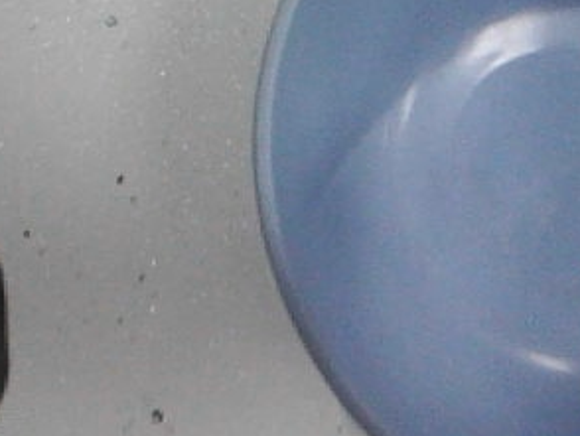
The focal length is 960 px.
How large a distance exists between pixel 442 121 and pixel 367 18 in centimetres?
3.7

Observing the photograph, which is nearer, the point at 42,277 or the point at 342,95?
the point at 342,95

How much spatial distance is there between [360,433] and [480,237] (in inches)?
2.01

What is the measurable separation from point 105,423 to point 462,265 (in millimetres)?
87

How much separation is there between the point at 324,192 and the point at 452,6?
53 millimetres

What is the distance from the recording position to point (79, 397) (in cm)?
22.3

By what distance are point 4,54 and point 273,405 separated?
0.10 metres

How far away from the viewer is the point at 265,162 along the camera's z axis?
0.17 metres

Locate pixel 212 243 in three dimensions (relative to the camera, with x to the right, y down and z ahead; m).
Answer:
(-0.018, 0.006, 0.224)

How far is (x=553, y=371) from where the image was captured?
215mm

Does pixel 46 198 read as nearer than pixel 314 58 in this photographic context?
No

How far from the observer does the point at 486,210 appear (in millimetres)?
221

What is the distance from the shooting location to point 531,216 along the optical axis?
221 mm

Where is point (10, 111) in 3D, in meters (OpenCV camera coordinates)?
(-0.065, -0.025, 0.227)

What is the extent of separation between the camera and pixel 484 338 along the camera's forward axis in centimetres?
21.6

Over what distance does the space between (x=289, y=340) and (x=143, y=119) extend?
0.06m

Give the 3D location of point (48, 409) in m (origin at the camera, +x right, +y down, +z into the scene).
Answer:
(-0.053, 0.042, 0.223)

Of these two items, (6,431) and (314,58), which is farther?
(6,431)

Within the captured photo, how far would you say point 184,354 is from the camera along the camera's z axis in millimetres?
223

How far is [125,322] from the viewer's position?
0.22m

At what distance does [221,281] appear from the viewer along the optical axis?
224 millimetres
